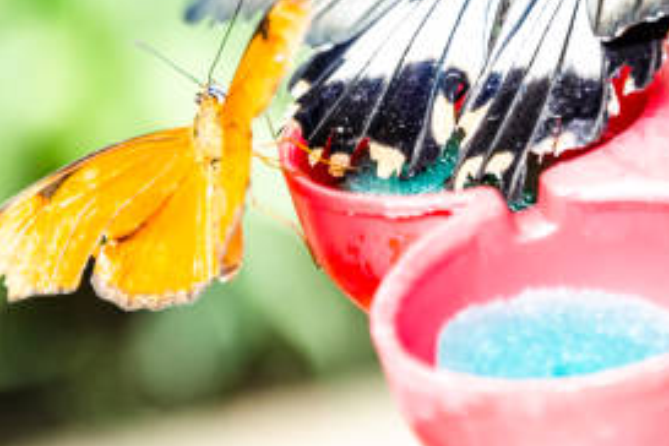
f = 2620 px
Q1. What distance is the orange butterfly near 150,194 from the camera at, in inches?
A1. 17.1 in

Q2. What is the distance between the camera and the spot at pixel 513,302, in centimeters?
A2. 34.4 cm

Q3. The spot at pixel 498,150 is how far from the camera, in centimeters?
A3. 35.1 cm

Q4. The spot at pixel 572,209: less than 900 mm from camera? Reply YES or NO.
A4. YES

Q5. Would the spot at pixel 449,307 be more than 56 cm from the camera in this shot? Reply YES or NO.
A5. NO

